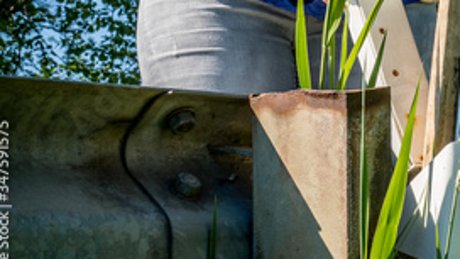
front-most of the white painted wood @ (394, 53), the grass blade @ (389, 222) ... the grass blade
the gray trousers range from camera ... 2.0 m
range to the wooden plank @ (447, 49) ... 1.5 m
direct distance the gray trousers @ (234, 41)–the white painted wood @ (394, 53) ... 0.4 m
